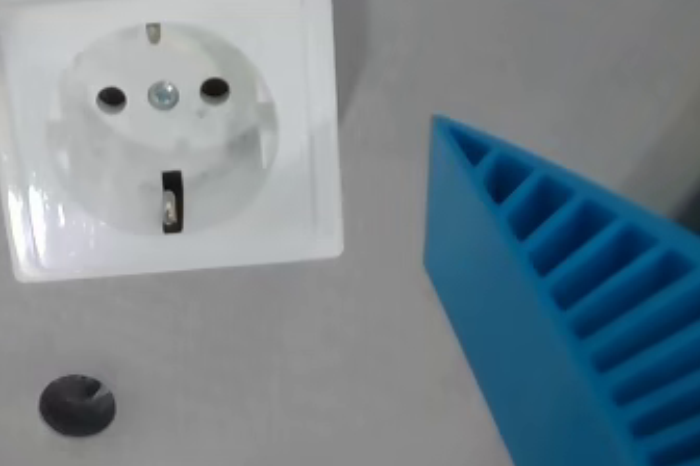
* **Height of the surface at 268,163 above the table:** 4.7 centimeters
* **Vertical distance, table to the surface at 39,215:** 4.5 centimeters
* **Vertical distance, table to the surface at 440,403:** 0.0 centimeters
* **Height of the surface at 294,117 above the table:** 4.9 centimeters
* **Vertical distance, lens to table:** 24.7 centimeters
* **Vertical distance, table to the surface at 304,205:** 4.8 centimeters
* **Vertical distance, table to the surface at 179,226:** 4.8 centimeters
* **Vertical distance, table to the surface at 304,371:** 0.0 centimeters
